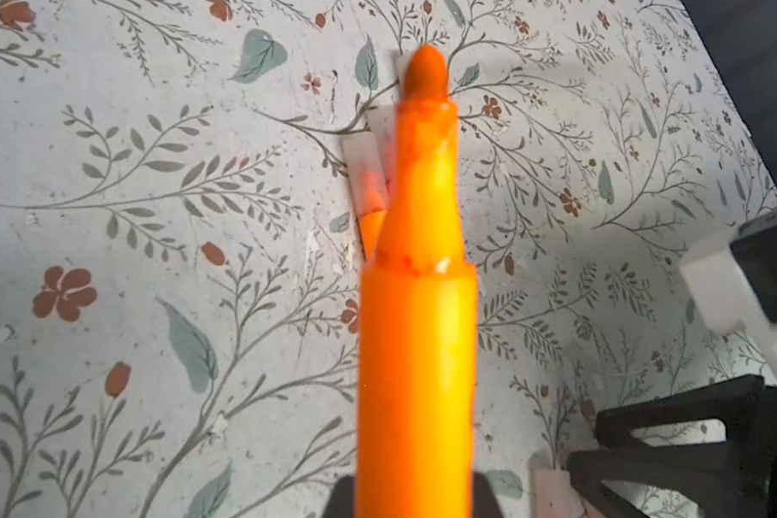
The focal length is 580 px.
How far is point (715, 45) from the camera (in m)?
0.685
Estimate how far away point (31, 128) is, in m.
0.186
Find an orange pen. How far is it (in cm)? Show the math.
Position in the image: (419, 291)
Edge pixels: (358, 368), (474, 370)
Size in pixels = √((474 − 358)² + (370 − 368)²) = 116 px
True size ≈ 1.4 cm
Depth = focal length × true size ÷ size in pixels = 580 × 1.4 ÷ 116 = 7.0 cm
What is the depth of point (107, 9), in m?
0.218
